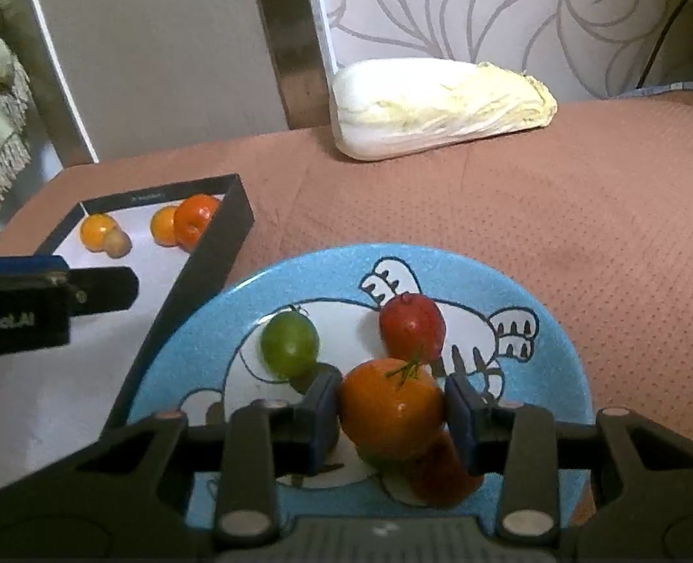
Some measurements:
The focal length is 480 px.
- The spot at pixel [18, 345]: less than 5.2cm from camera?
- no
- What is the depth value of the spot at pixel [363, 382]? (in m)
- 0.137m
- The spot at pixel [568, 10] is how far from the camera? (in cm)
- 46.0cm
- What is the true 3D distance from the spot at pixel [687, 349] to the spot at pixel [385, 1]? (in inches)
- 18.5in
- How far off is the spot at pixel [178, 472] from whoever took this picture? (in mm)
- 78mm
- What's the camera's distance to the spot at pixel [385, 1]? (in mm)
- 481mm
